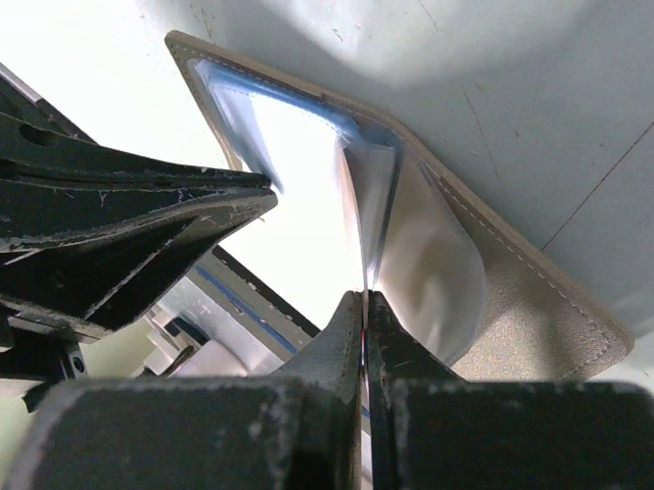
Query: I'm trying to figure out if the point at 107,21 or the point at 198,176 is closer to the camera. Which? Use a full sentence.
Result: Looking at the point at 107,21 and the point at 198,176, what sits nearer the lens is the point at 198,176.
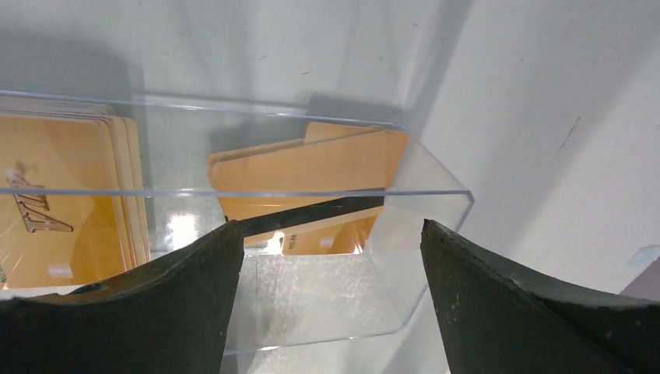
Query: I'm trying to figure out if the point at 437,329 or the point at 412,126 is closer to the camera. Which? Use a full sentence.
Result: Looking at the point at 437,329 and the point at 412,126, what sits nearer the lens is the point at 412,126.
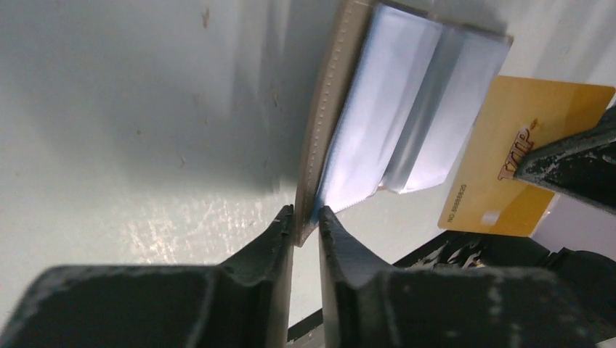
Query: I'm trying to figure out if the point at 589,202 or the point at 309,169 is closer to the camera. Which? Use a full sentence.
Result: Looking at the point at 589,202 and the point at 309,169, what sits nearer the lens is the point at 309,169.
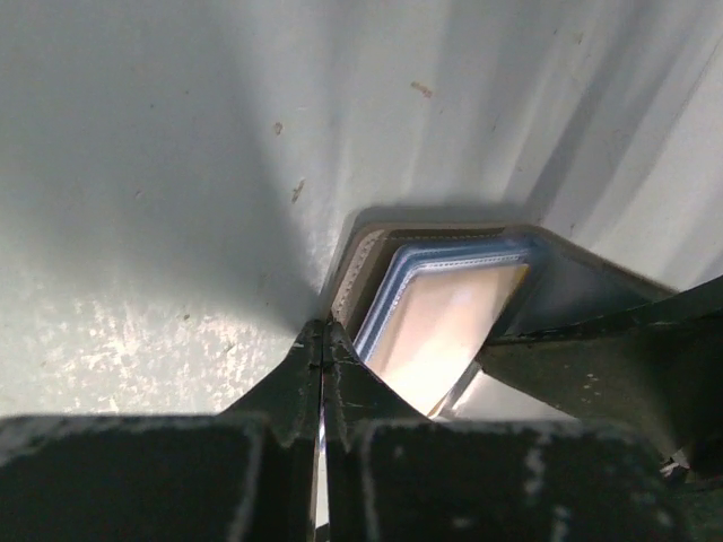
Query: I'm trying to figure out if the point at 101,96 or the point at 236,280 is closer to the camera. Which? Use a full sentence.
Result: Looking at the point at 101,96 and the point at 236,280, what sits nearer the lens is the point at 101,96.
